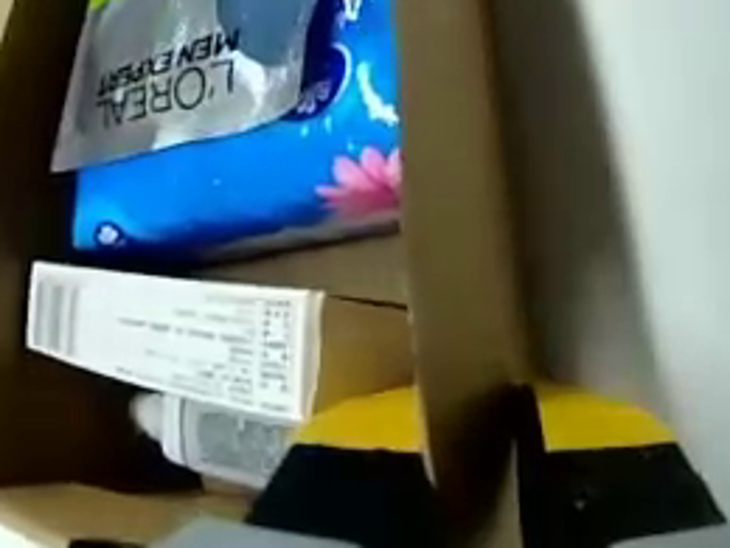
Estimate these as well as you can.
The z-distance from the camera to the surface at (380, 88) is 12.8 centimetres.
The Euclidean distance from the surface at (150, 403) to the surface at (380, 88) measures 13.8 centimetres.
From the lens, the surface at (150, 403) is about 19.7 centimetres away.
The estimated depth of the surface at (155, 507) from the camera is 16.5 centimetres.
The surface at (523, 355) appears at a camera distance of 15.0 centimetres.
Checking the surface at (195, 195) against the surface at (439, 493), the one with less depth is the surface at (439, 493).
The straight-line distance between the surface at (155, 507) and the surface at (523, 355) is 11.9 centimetres.
